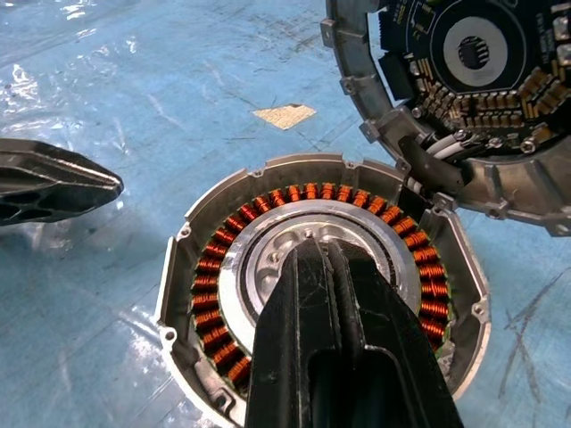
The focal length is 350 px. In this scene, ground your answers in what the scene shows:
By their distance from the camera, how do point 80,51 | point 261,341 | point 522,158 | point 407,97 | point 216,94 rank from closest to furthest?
point 261,341, point 522,158, point 407,97, point 216,94, point 80,51

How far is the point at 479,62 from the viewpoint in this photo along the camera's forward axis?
0.081m

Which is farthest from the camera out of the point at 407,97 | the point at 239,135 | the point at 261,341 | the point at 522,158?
the point at 239,135

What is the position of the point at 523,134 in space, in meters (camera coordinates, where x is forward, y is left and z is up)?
(0.082, -0.057, 0.019)

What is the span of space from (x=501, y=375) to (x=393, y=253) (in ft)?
0.176

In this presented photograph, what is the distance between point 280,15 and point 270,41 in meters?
0.047

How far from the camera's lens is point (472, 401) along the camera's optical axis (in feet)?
0.353

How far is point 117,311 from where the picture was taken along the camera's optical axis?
0.455ft

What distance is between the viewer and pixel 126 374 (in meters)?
0.123

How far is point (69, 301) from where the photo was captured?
0.142 metres

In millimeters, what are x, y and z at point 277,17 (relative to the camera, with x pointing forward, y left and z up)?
(290, 1, 164)

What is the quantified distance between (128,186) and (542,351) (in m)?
0.186

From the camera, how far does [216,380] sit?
0.094m

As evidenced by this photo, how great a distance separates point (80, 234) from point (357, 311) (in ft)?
0.478

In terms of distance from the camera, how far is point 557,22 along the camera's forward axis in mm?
64

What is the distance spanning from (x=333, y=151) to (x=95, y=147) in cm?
13.5

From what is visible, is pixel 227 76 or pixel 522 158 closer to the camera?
pixel 522 158

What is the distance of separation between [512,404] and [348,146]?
0.126 metres

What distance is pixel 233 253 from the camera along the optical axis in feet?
0.373

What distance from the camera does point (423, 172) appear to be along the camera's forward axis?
11.1cm

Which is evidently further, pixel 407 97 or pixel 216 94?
pixel 216 94

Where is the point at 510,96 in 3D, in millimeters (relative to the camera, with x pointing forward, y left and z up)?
(79, -52, 27)

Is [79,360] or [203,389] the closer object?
[203,389]
